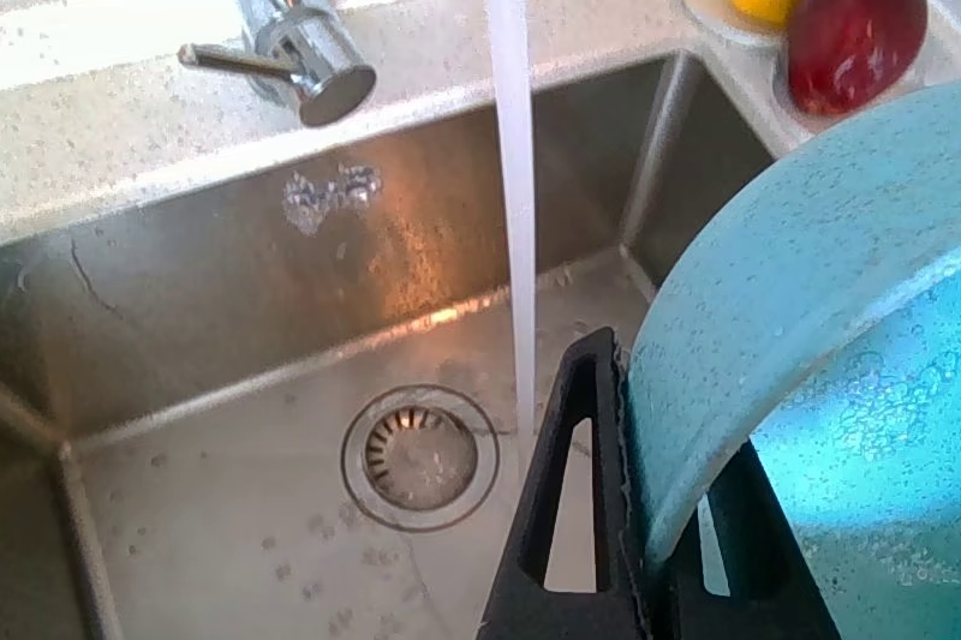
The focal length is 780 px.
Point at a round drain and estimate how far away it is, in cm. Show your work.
Position in the image: (418, 452)
Endpoints: (342, 458), (497, 458)
Size in the image = 497 − 342 = 155 px
Actual size ≈ 11.6 cm
Depth = focal length × actual size / size in the image = 780 × 11.6 / 155 = 58.4 cm
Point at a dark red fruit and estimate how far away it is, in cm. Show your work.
Position in the image: (855, 29)
Endpoints: (786, 34), (925, 34)
Size in the image = 925 − 786 = 139 px
Actual size ≈ 8.0 cm
Depth = focal length × actual size / size in the image = 780 × 8.0 / 139 = 44.9 cm
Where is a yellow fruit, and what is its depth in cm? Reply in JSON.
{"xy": [759, 1], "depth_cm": 49.2}
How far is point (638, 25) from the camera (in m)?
0.509
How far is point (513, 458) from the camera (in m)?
0.592
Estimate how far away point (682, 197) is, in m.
0.583
